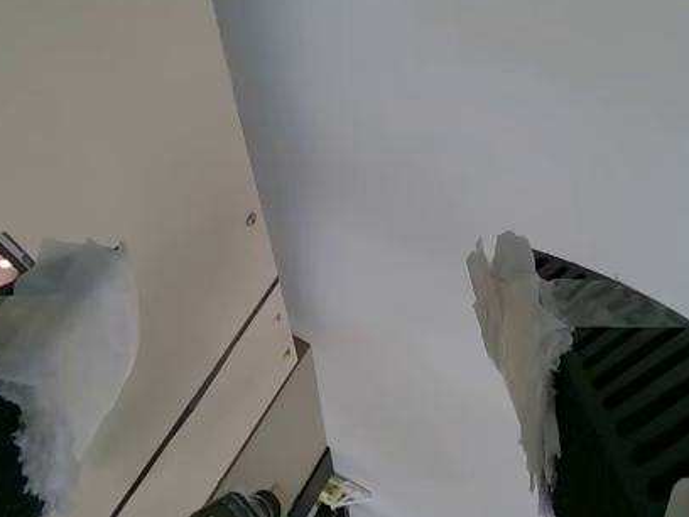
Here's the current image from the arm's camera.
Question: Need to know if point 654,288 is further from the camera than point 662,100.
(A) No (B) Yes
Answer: B

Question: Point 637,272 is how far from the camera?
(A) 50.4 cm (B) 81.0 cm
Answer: A

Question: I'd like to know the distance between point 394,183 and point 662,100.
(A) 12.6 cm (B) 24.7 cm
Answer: B

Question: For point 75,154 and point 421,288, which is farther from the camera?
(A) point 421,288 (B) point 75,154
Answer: A

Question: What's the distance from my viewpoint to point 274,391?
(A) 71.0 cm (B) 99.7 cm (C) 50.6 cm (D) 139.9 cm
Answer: B

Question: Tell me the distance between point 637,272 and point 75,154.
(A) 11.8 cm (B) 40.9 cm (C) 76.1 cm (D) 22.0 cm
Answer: B

